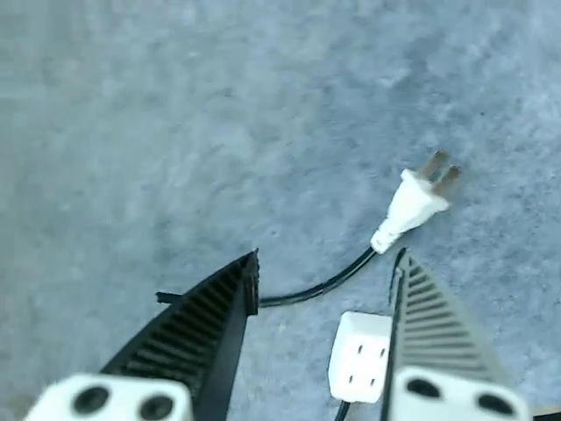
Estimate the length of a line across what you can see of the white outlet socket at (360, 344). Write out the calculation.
Physical span ≈ 5.2 cm
Endpoints: (352, 403), (365, 313)
Apparent span = √((365 − 352)² + (403 − 313)²) = 91 px
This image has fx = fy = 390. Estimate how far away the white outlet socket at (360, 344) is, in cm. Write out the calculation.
Depth = focal length × physical span ÷ apparent span = 390 × 5.2 ÷ 91 = 22.3 cm
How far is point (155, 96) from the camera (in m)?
0.166
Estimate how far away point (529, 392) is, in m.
0.232
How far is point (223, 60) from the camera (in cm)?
15.8
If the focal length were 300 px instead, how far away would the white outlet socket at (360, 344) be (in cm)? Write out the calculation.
Depth = focal length × physical span ÷ apparent span = 300 × 5.2 ÷ 91 = 17.1 cm
